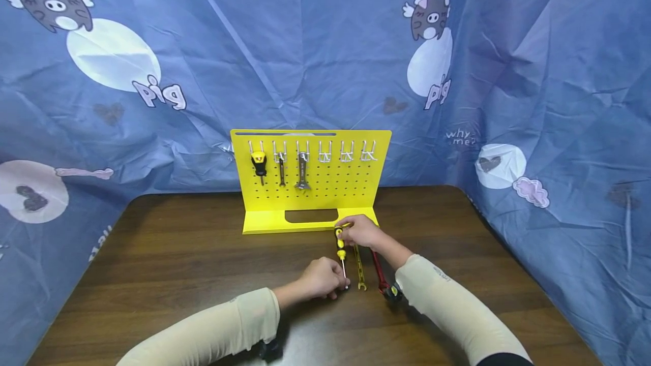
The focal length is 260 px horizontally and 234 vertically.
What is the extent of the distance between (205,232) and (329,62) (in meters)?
0.522

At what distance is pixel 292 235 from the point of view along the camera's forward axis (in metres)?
0.652

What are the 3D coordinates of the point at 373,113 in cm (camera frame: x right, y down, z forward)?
(10.5, -17.9, 59.1)

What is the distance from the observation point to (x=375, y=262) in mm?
615

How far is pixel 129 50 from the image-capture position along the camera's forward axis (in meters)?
0.446

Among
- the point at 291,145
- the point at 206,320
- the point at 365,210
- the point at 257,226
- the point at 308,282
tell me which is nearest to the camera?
the point at 206,320

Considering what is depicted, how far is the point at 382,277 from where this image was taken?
0.582 meters

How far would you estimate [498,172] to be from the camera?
0.638 m

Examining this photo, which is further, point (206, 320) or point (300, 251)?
point (300, 251)

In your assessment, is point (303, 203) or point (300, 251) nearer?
point (300, 251)

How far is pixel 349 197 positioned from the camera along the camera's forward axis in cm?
71.3

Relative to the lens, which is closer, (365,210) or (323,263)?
(323,263)

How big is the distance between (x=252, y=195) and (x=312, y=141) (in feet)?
0.756

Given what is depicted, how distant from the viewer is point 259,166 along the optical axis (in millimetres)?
572

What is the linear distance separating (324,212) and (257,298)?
0.360m

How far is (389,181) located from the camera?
0.815m

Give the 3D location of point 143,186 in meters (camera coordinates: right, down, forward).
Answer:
(-0.475, 0.009, 0.657)

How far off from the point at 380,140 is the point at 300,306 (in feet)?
1.441

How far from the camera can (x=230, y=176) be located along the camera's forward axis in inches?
25.95

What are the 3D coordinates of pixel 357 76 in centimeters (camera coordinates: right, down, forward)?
(6.1, -24.3, 52.0)

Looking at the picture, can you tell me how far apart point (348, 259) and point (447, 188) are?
492mm

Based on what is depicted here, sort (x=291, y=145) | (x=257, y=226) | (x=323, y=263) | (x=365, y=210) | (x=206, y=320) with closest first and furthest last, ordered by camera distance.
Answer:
(x=206, y=320) < (x=323, y=263) < (x=291, y=145) < (x=257, y=226) < (x=365, y=210)

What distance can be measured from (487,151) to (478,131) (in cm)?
6.7
